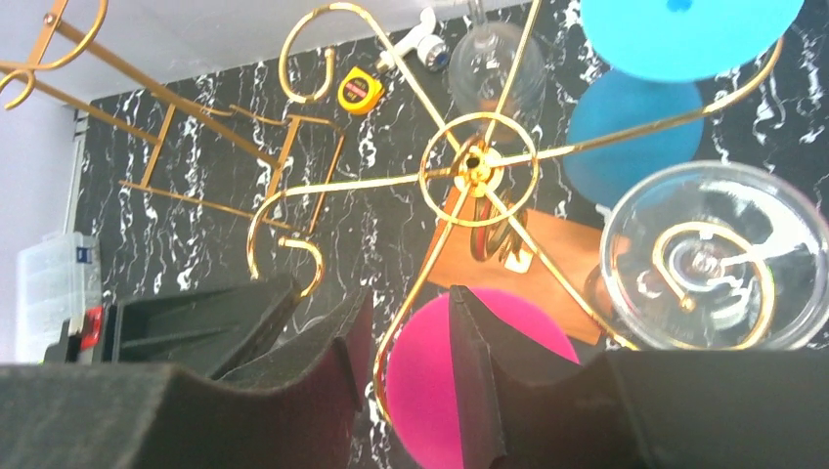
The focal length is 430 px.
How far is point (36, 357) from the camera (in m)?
0.658
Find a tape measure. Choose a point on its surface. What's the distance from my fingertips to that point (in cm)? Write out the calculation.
Where the fingertips would meet: at (409, 293), depth ≈ 14.9 cm
Tape measure: at (361, 90), depth ≈ 58.8 cm
Forward = object depth − fingertip depth = 58.8 − 14.9 = 43.9 cm
Right of the fingertips ≈ -7.3 cm
Down from the fingertips ≈ -22.5 cm
Total distance = √(forward² + right² + down²) = √(43.9² + (-7.3)² + (-22.5)²) = 49.9 cm
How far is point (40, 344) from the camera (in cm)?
66.1
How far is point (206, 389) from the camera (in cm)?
4.1
